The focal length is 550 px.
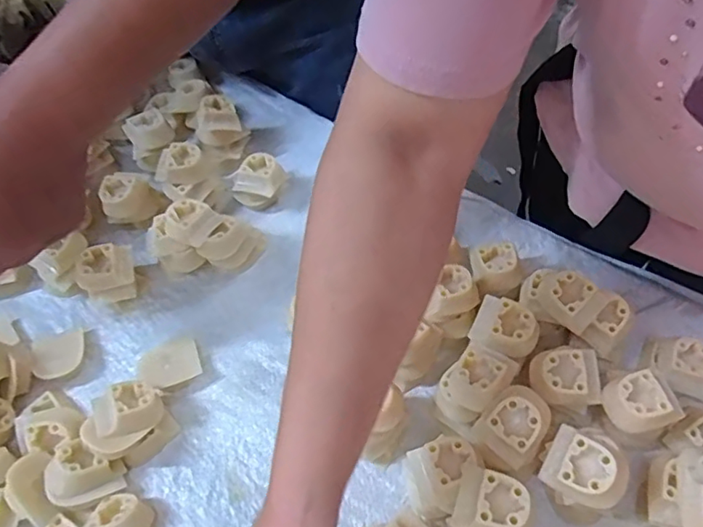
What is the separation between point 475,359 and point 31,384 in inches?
13.90

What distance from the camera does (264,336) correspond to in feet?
1.546

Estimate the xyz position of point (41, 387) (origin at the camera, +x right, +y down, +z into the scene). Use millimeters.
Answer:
(-249, 100, 466)

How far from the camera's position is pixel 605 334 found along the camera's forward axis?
0.396 metres

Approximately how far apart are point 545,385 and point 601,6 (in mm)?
242

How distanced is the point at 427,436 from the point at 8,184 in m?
0.322

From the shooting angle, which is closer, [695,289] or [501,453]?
[501,453]

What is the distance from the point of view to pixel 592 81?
30.0cm

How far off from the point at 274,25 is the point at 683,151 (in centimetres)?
39.8

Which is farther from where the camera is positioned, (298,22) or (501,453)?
(298,22)

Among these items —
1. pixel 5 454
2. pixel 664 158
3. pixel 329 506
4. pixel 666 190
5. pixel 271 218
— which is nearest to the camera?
pixel 329 506

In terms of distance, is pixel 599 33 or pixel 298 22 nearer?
pixel 599 33

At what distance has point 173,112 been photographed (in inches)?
22.84

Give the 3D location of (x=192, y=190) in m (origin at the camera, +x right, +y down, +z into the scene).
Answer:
(-0.143, -0.066, 0.515)

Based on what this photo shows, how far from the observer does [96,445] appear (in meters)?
0.399

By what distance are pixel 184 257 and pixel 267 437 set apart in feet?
0.566

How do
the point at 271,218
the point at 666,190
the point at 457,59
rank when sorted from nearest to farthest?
1. the point at 457,59
2. the point at 666,190
3. the point at 271,218

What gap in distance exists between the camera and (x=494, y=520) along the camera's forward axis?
31.2cm

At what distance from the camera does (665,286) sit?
1.512 feet

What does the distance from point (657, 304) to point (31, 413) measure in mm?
505

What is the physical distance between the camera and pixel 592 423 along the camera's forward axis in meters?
0.402

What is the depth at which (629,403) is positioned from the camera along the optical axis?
35.0 centimetres

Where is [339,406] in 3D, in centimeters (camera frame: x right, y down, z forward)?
(-0.5, 6.8, 26.2)
